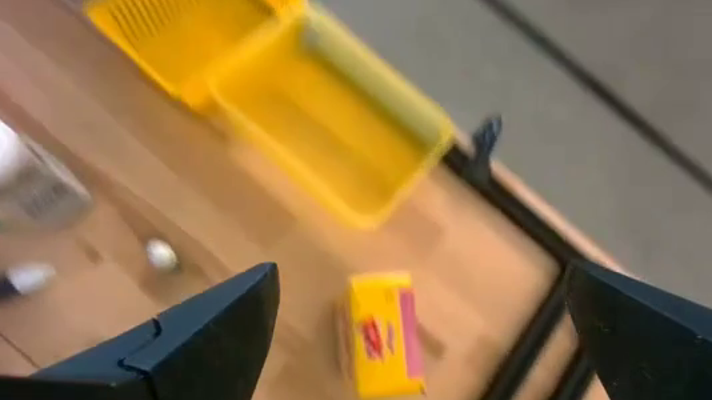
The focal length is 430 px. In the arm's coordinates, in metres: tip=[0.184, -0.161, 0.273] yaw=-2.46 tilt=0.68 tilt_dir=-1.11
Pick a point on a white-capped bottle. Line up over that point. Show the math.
White-capped bottle: pixel (23, 182)
Where the gripper would land: (362, 318)
Error right in the image ≈ -0.226 m
Error up in the image ≈ 0.087 m
Image right, in the arm's axes = (cos(yaw), sin(yaw)) = (cos(-2.46), sin(-2.46)) = (-0.777, -0.630)
Image up, in the arm's axes = (-sin(yaw), cos(yaw)) = (0.630, -0.777)
Move = error right * image right + error up * image up = -0.226 * (-0.777, -0.630) + 0.087 * (0.630, -0.777) = (0.230, 0.075) m
Goal = tip + move = (0.184, -0.161) + (0.230, 0.075) = (0.414, -0.086) m
Length of the move = sqrt(0.230^2 + 0.075^2) = 0.242 m
Lined up already (within 0.02 m)? 0.242 >= 0.02, so no
